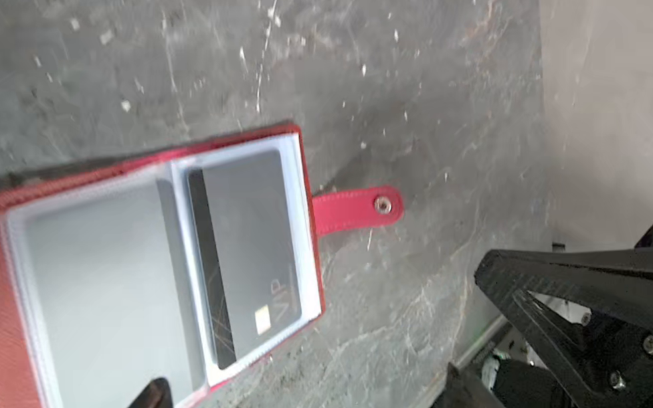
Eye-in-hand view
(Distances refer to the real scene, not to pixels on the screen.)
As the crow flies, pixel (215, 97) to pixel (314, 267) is 4.0 in.
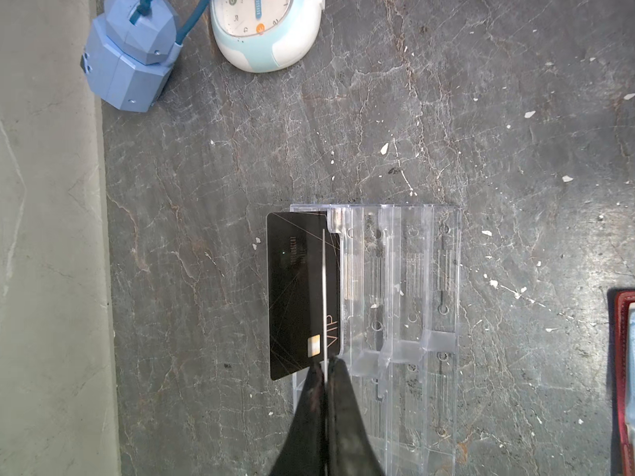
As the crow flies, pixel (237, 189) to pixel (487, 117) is 9.0 in.
